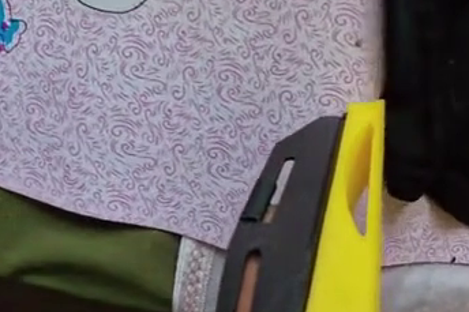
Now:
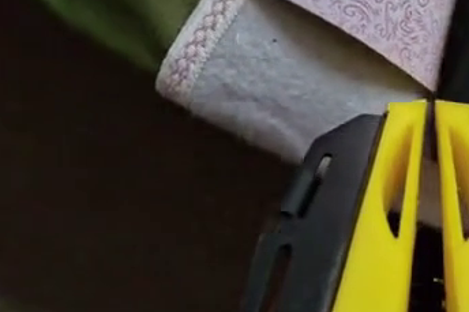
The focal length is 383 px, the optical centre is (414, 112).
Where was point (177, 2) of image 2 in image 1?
[163, 270]
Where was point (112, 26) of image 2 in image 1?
[121, 294]
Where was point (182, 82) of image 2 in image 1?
out of view
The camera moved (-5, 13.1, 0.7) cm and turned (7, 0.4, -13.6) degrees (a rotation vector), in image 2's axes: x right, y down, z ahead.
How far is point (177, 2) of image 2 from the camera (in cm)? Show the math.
Same point in image 1: (163, 270)
Lens distortion: too large to triangulate
Estimated depth ≈ 16.6 cm
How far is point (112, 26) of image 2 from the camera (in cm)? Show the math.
Same point in image 1: (121, 294)
Lens distortion: too large to triangulate
Estimated depth ≈ 15.8 cm
